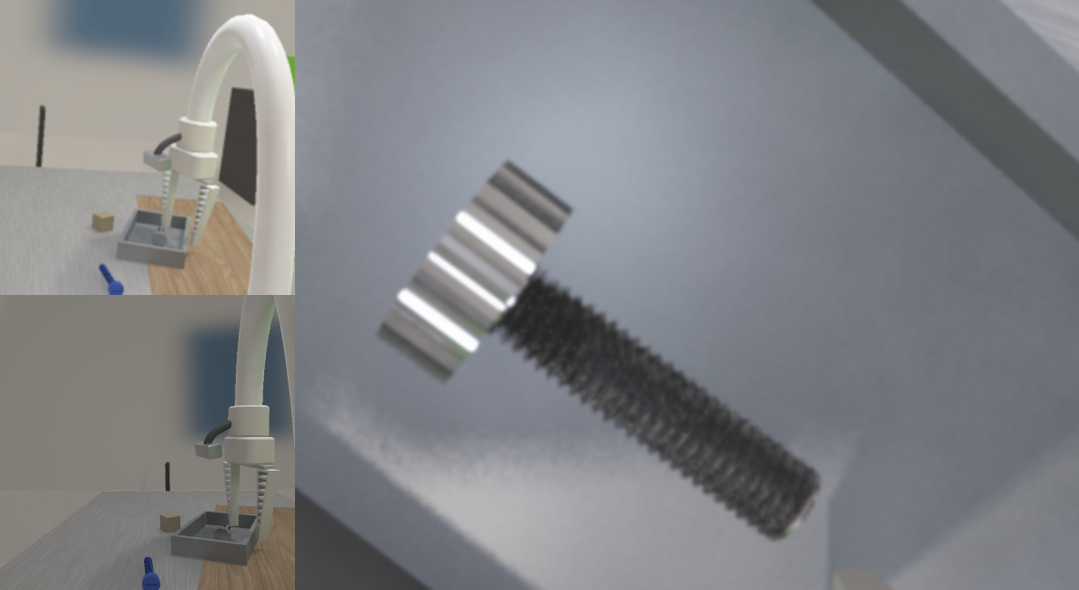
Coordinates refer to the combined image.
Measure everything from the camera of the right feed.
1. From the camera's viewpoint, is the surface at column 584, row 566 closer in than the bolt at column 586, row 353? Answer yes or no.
No.
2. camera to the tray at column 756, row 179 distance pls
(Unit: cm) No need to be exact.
15 cm.
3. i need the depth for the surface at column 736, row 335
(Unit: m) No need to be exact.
0.15 m.
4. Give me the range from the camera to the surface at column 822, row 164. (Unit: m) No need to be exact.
0.15 m.
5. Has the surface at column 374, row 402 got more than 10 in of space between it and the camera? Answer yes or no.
No.
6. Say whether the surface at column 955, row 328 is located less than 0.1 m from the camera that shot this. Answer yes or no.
No.
